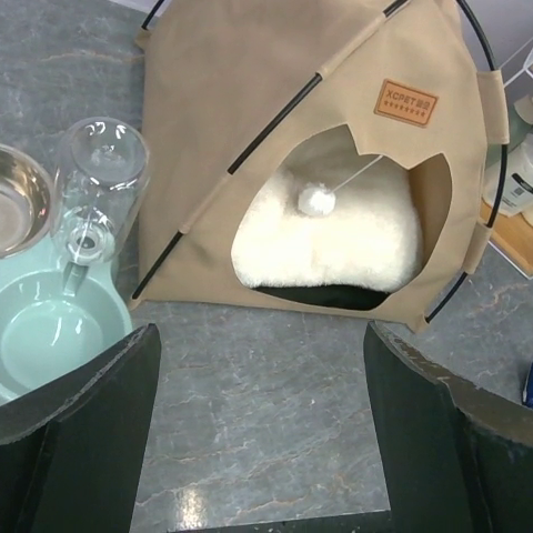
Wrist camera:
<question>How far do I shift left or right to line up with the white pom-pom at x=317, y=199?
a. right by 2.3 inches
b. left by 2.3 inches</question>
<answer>a</answer>
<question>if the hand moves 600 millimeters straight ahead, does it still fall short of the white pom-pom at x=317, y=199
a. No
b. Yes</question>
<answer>a</answer>
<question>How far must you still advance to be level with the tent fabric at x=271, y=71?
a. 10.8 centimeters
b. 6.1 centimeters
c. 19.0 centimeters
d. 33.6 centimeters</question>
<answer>d</answer>
